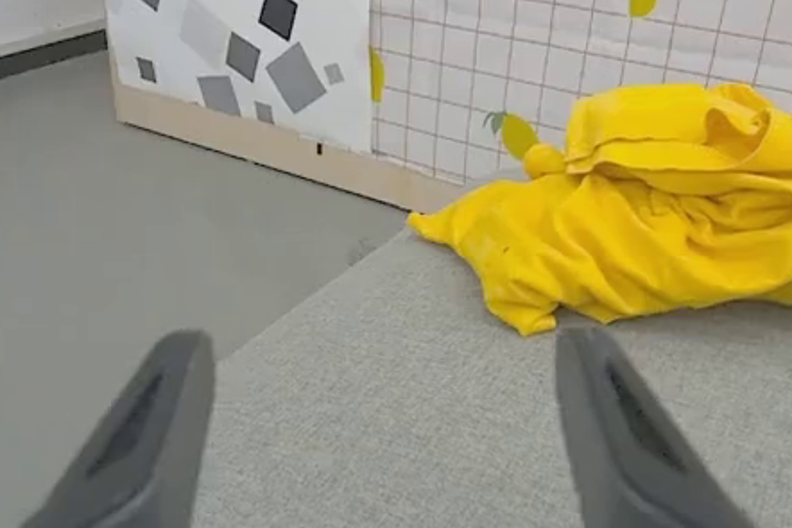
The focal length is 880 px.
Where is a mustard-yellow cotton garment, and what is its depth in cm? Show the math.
Position in the image: (708, 204)
Edges: (706, 90), (706, 305)
Span in pixels = 305 - 90 = 215 px
Actual span ≈ 9.3 cm
Depth = focal length × actual span / span in pixels = 880 × 9.3 / 215 = 38.1 cm
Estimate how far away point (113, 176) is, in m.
1.435
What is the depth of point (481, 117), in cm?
116.3
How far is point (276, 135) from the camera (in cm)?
137.6
